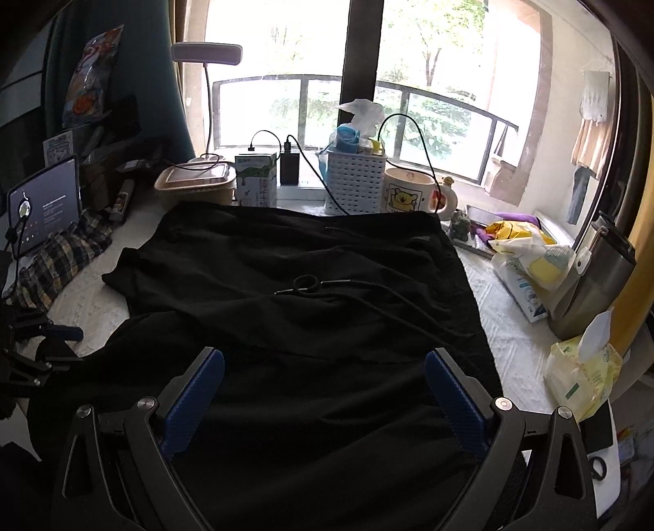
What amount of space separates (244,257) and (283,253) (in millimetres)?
50

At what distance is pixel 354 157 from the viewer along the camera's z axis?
0.356 m

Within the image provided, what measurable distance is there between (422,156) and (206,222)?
1.899 metres

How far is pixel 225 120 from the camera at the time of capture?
168.2 centimetres

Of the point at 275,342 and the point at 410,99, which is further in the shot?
the point at 410,99

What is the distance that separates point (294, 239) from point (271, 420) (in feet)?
0.768

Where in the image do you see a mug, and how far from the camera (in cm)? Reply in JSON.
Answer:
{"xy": [409, 196], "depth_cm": 38.5}

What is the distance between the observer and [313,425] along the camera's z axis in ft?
0.500

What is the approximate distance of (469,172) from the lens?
171.8 centimetres

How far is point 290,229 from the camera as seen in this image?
13.52 inches

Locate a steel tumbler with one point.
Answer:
(593, 282)

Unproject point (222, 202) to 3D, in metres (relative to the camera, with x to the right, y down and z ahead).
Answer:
(-0.188, -0.141, 0.419)

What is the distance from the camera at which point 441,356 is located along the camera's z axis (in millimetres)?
102

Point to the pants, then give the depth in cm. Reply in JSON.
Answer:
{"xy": [311, 262], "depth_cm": 28.9}

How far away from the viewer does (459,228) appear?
1.183 feet

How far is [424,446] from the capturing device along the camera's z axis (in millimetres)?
137

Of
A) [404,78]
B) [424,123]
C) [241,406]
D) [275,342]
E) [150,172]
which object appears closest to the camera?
[241,406]

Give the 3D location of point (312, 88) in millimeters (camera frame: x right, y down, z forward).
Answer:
(-91, -1424, 1472)

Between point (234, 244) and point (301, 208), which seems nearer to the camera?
point (234, 244)

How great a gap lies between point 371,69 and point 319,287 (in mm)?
443
